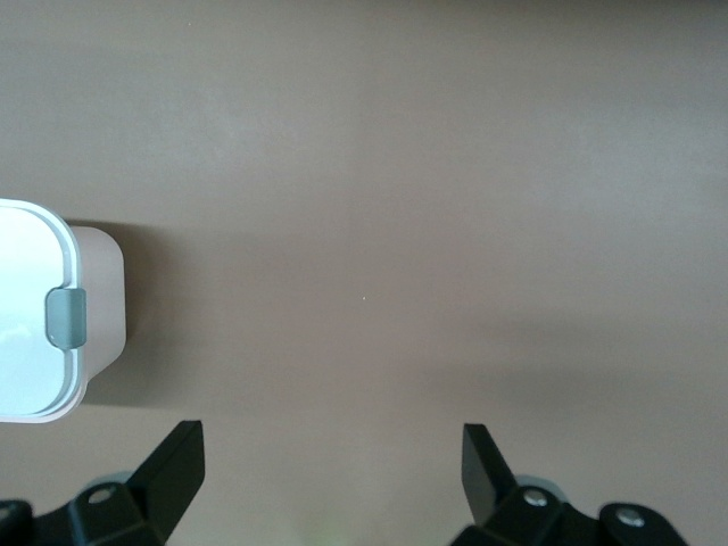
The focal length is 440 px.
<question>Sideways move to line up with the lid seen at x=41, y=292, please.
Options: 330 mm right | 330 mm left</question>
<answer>330 mm left</answer>
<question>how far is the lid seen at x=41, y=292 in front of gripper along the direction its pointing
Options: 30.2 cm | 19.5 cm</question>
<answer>30.2 cm</answer>
